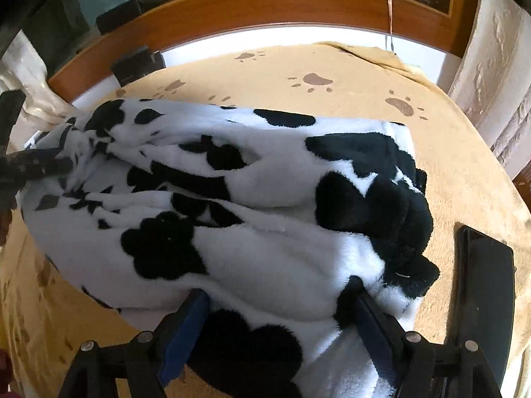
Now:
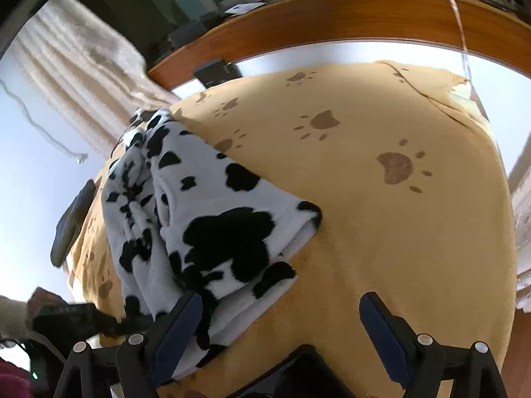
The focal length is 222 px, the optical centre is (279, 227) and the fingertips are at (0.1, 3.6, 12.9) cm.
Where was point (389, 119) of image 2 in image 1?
[370, 78]
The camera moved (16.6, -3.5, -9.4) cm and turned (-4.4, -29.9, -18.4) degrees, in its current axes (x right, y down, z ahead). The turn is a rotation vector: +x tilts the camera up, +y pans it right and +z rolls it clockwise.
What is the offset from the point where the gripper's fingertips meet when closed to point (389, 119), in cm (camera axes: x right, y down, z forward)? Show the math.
Match in image 1: (370, 78)
Lens distortion: too large to triangulate
Depth by eye: about 21.2 cm
Right of the camera: about 12.9 cm
Down from the camera: about -12.6 cm
Offset = (right, down, depth) - fingertips = (12.9, -12.6, 21.2) - (0.1, 3.6, 12.9) = (12.8, -16.2, 8.3) cm
Would the fingertips close on that exact spot? no
